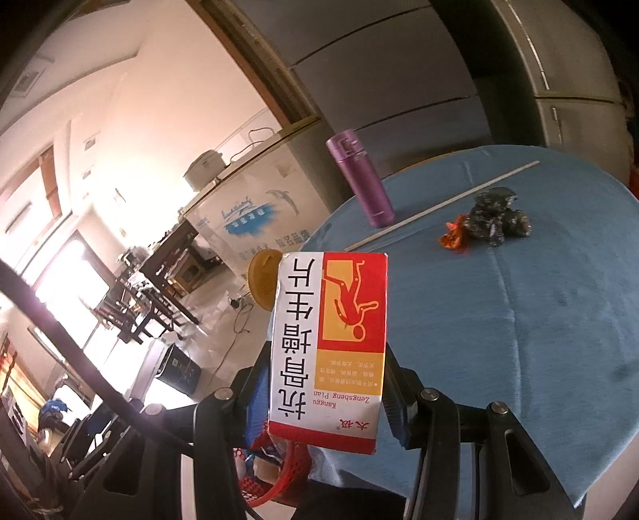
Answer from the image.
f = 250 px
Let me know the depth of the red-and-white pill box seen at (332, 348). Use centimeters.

8.9

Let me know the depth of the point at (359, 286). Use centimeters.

9.2

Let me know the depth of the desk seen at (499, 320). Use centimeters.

24.6

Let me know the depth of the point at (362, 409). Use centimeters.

8.2

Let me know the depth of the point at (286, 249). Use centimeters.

147.6

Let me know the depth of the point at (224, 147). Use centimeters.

173.2

